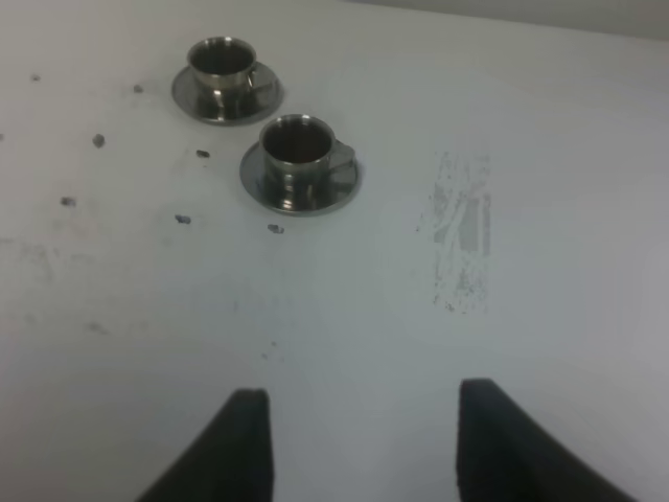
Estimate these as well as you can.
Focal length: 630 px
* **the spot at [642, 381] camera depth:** 0.410 m.
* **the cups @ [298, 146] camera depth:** 0.494 m.
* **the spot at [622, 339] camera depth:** 0.429 m.
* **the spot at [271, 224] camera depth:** 0.481 m.
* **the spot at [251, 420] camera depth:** 0.101 m.
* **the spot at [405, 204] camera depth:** 0.502 m.
